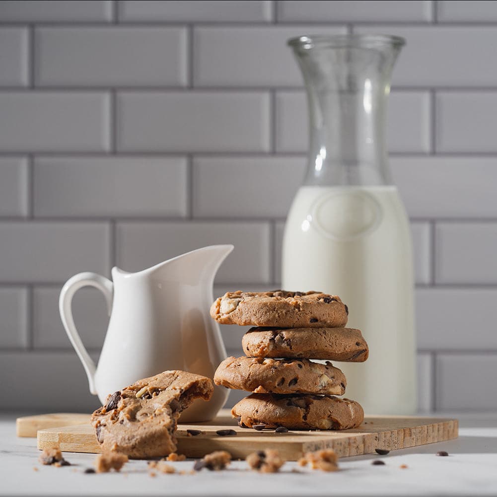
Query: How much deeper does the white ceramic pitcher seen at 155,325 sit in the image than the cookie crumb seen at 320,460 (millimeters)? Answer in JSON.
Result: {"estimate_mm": 127}
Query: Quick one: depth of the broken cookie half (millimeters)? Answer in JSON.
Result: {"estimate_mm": 641}
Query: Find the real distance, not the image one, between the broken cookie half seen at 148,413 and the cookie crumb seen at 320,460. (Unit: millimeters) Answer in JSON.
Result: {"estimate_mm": 98}
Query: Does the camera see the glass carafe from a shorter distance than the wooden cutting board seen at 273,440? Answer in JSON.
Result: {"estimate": false}
